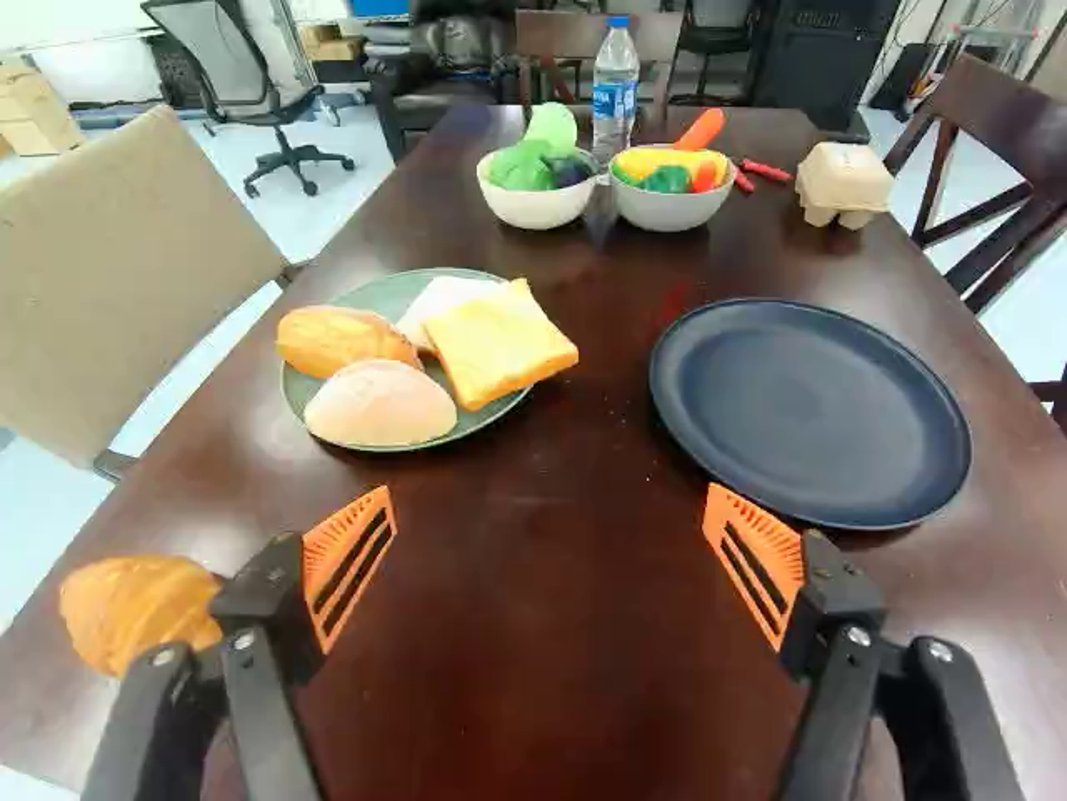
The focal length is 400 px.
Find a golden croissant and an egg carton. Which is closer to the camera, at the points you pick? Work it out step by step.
Golden croissant: pixel (140, 611), depth ≈ 21.8 cm
Egg carton: pixel (844, 181), depth ≈ 50.7 cm
Depths: 21.8 < 50.7
Closer: golden croissant
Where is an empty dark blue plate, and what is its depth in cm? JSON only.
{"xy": [811, 411], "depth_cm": 34.5}
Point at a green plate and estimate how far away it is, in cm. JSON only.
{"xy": [400, 294], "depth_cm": 45.5}
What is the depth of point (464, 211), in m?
0.606
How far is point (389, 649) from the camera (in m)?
0.242
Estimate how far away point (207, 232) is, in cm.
60.0
